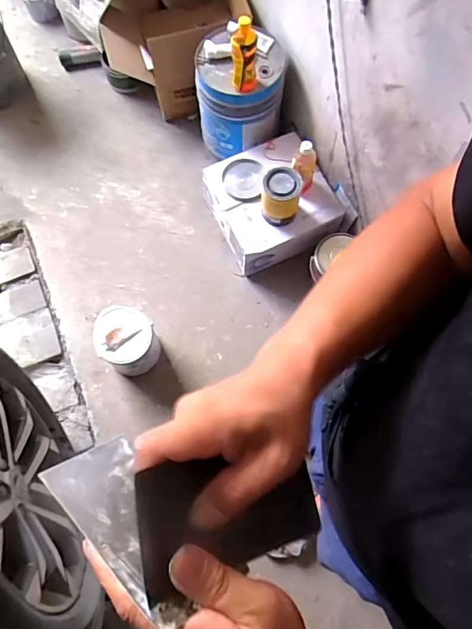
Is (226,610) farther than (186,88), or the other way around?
(186,88)

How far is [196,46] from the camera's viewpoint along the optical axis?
4.551 ft

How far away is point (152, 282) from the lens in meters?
1.43

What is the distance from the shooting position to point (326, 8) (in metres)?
1.03

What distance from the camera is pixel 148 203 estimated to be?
1565 mm

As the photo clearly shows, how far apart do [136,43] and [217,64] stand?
484 millimetres

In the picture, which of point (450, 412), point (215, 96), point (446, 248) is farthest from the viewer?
point (215, 96)

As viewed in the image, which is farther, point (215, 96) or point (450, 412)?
point (215, 96)

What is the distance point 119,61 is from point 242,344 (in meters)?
1.03

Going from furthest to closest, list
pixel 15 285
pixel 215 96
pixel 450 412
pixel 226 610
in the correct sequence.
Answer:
1. pixel 15 285
2. pixel 215 96
3. pixel 450 412
4. pixel 226 610

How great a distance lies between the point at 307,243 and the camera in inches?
54.38

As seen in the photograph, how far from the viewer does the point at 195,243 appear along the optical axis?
151.4 centimetres

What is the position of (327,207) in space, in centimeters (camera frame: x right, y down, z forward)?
(28.2, -33.1, 137.0)

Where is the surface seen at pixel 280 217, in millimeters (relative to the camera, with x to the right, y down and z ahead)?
(130, -286, 1304)

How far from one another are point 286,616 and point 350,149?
3.980 feet

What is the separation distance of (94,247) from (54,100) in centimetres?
66.2

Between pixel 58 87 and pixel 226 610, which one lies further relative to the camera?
pixel 58 87

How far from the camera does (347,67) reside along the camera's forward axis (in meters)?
1.08

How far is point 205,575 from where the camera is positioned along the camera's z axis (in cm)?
23.2

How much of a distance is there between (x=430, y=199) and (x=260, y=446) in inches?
8.71

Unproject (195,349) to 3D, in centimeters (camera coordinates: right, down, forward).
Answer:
(-12.6, 11.0, 137.4)

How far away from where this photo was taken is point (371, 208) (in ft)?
4.05

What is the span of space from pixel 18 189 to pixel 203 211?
0.68 m
